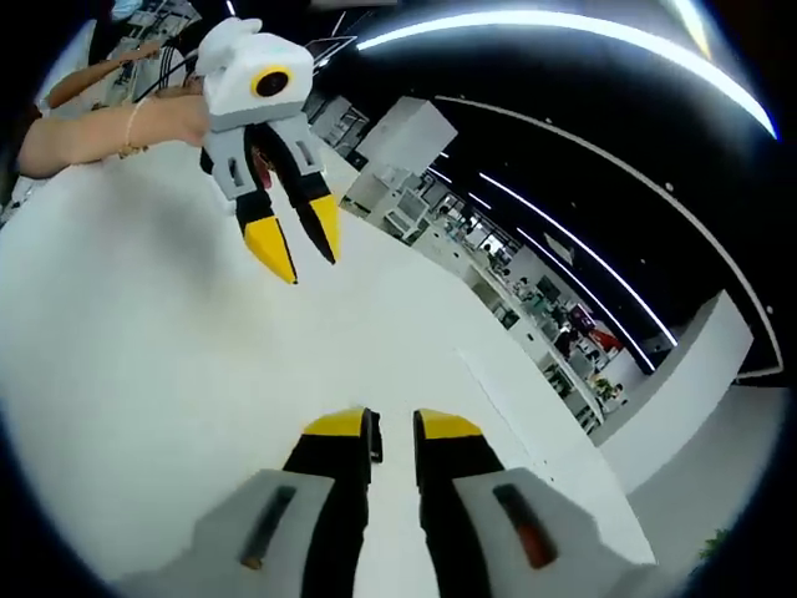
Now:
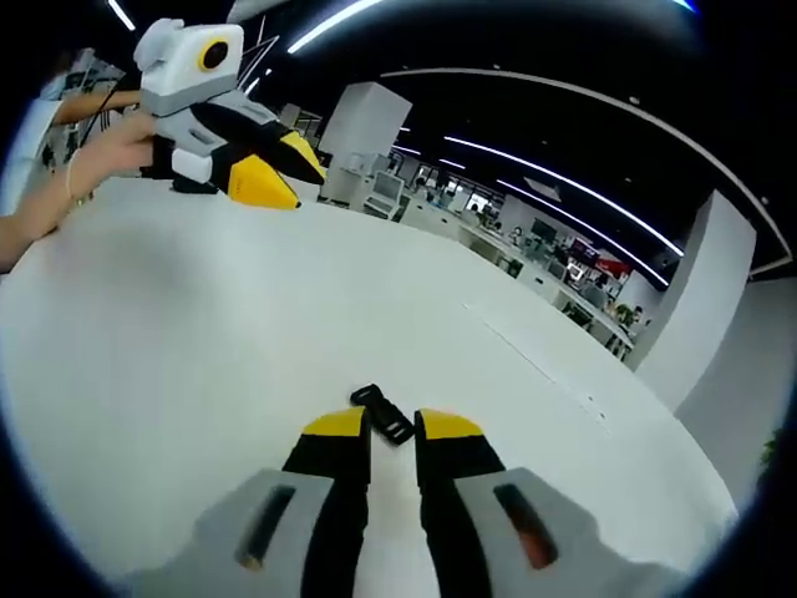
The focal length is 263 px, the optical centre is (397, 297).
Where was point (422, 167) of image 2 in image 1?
[449, 196]
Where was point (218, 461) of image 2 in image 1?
[216, 437]
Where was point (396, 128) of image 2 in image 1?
[436, 152]
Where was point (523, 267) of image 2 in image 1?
[519, 320]
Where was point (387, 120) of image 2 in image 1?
[430, 141]
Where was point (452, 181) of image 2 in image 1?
[474, 216]
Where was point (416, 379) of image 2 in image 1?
[395, 406]
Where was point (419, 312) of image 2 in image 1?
[411, 345]
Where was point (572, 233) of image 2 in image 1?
[574, 298]
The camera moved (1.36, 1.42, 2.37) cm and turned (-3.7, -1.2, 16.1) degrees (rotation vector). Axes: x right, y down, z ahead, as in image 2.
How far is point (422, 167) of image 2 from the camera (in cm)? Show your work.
In image 1: (449, 196)
Lens distortion: too large to triangulate
Estimated depth ≈ 541.9 cm
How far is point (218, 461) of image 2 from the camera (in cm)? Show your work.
In image 1: (216, 437)
Lens distortion: too large to triangulate
Estimated depth ≈ 8.4 cm
